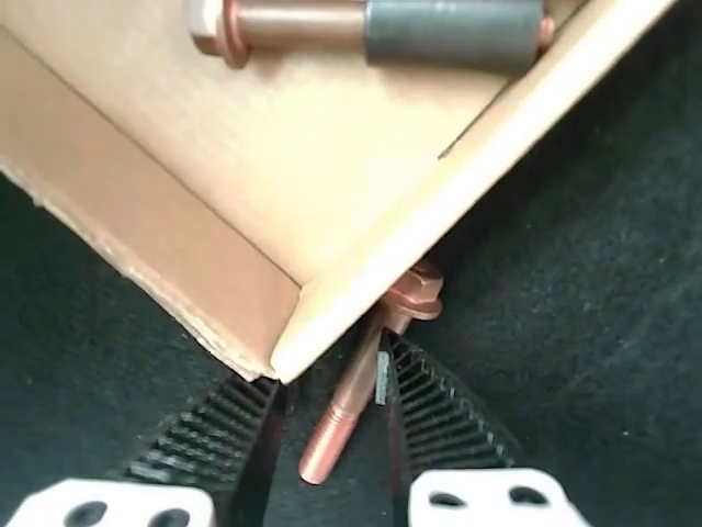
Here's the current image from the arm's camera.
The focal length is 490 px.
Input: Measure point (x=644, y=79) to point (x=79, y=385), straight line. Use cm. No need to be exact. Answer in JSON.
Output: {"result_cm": 17}
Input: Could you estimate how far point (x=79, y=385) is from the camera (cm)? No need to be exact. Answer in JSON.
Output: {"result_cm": 15}
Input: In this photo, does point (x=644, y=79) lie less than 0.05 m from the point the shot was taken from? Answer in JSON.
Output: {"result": false}
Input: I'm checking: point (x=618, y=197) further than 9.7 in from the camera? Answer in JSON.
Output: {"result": false}
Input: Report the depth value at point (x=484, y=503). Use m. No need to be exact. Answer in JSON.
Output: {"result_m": 0.07}
